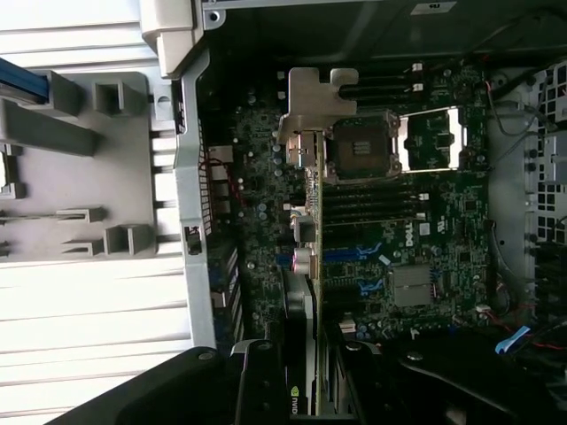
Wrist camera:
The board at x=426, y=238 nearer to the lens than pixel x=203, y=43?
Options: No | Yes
No
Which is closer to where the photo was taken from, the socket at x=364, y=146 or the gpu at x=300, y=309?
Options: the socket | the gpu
the gpu
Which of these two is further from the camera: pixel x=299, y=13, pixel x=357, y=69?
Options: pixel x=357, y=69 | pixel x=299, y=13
pixel x=357, y=69
